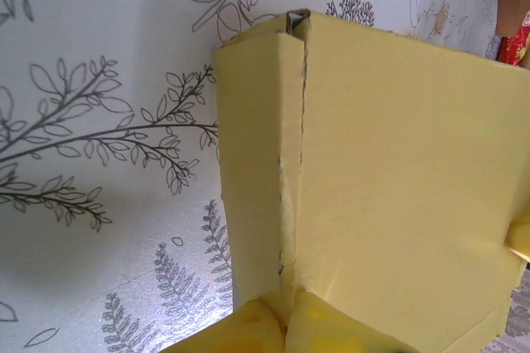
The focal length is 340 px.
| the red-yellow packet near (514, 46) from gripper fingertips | 16.4 inches. |
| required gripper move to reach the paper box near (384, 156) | Right: 1.2 inches, up: 1.4 inches and forward: 1.1 inches. |
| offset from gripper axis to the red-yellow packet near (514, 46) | Right: 9.9 inches and up: 2.1 inches. |
